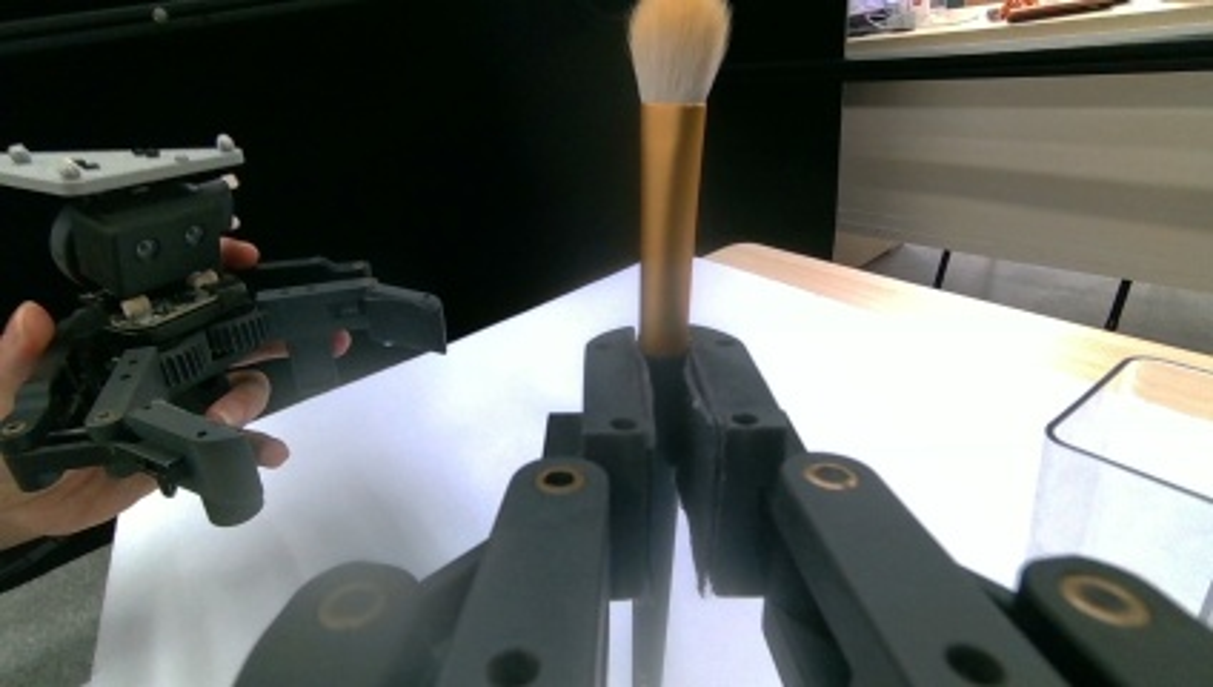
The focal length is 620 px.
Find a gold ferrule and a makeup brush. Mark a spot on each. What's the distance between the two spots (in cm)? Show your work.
Gold ferrule: pixel (670, 121), depth ≈ 8.6 cm
Makeup brush: pixel (685, 50), depth ≈ 8.2 cm
Difference in the image plane ≈ 0.8 cm
Depth difference = 8.6 - 8.2 = 0.4 cm
Distance = sqrt(difference in the image plane^2 + depth difference^2) = sqrt(0.8^2 + 0.4^2) = 0.9 cm
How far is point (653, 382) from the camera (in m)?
0.100
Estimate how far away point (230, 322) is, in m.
0.240
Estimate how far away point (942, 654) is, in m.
0.047
